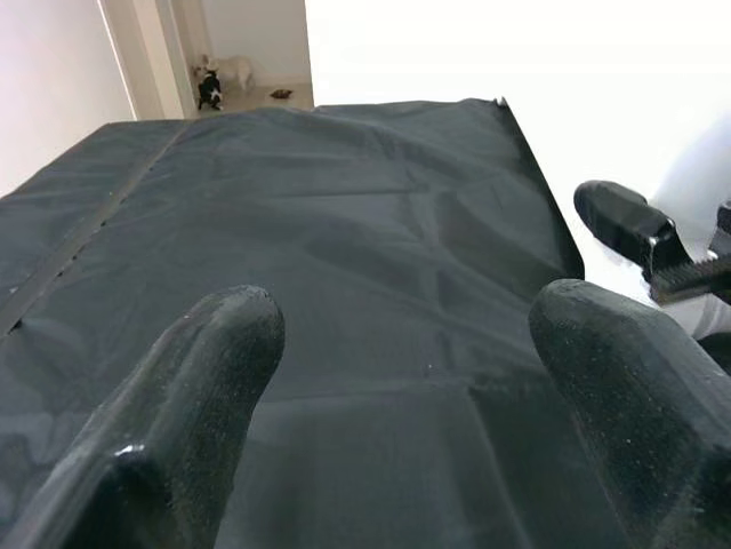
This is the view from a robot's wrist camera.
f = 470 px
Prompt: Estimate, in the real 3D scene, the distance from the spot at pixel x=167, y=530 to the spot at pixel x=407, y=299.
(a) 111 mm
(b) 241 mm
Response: (b) 241 mm

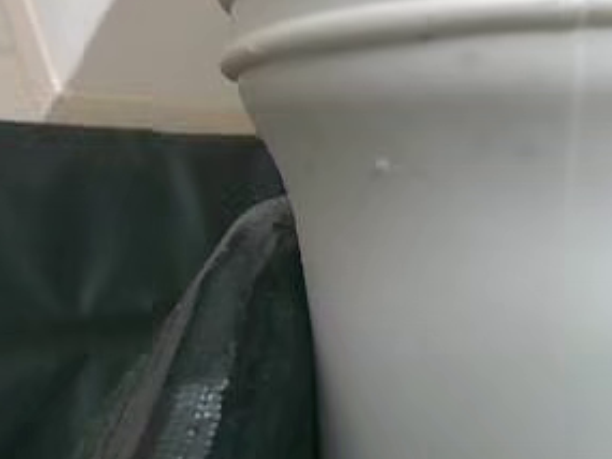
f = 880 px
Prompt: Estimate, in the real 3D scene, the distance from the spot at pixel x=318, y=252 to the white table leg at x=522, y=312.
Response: 17 mm

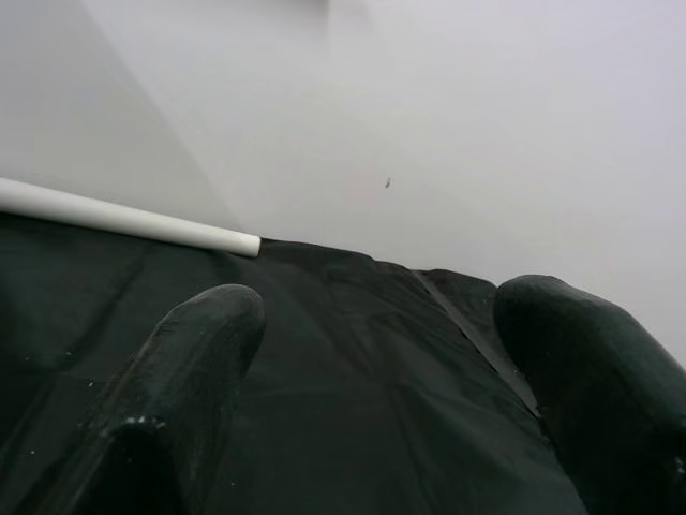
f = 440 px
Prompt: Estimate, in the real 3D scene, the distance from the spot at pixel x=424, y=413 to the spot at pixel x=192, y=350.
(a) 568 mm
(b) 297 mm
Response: (b) 297 mm

